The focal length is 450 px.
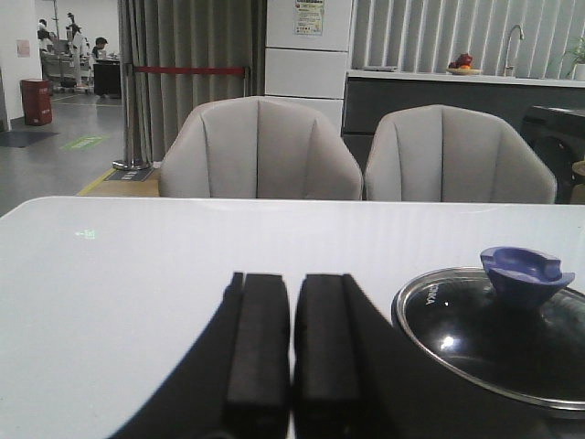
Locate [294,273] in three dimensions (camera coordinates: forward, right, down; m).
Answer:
(0.587, 0.002, 0.097)

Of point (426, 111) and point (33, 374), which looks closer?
point (33, 374)

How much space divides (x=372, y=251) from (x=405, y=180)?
55.6 centimetres

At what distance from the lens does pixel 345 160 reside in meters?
1.10

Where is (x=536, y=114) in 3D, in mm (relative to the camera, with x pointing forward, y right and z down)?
(2208, 1186, -412)

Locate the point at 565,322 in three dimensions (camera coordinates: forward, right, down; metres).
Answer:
(0.316, 0.191, 0.086)

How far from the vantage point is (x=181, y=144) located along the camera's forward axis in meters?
1.06

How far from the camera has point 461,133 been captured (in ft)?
3.95

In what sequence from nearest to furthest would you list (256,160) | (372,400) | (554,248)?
(372,400), (554,248), (256,160)

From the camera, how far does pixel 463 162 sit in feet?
3.93

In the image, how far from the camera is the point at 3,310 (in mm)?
475

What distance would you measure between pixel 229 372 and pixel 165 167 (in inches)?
38.78

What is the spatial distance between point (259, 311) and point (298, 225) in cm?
65.9

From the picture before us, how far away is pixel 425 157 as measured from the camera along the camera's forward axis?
3.933 feet

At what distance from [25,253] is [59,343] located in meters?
0.23

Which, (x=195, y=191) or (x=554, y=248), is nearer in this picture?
(x=554, y=248)

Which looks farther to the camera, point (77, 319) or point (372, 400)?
point (77, 319)

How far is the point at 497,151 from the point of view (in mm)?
1175

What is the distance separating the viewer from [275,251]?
2.131ft

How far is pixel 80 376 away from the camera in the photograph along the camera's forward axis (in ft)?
1.26

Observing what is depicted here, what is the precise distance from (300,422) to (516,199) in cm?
119.9

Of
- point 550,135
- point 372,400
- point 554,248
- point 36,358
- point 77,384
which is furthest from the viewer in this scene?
point 550,135

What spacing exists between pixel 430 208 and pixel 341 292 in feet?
2.67
